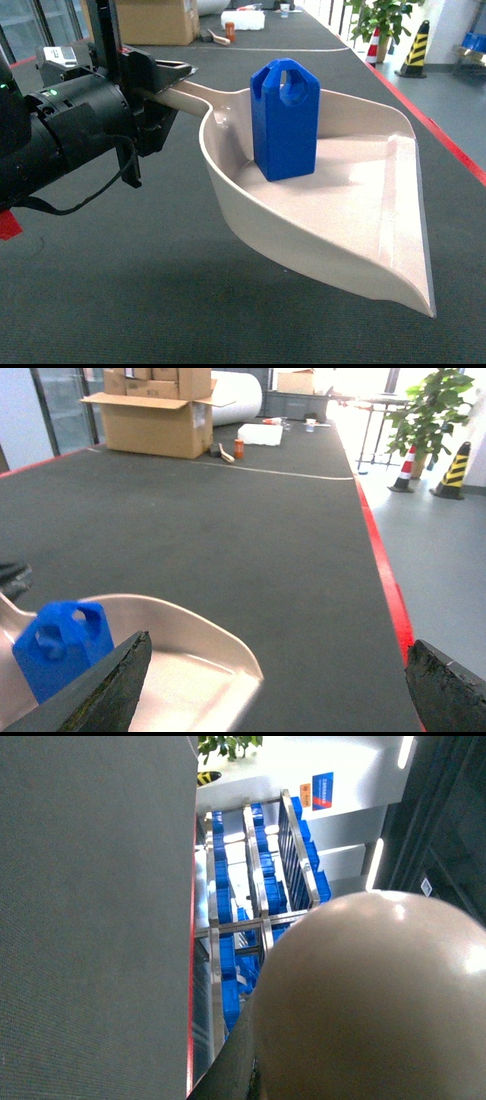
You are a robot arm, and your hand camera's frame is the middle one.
If the end effector wanted to touch the tray at <189, 664>, how should it shift along each of its own axes? A rough figure will do. Use a full sentence.
In gripper coordinates, the offset from the fingertips to the tray at <189, 664> is 65 mm left, 153 mm down and 111 mm forward.
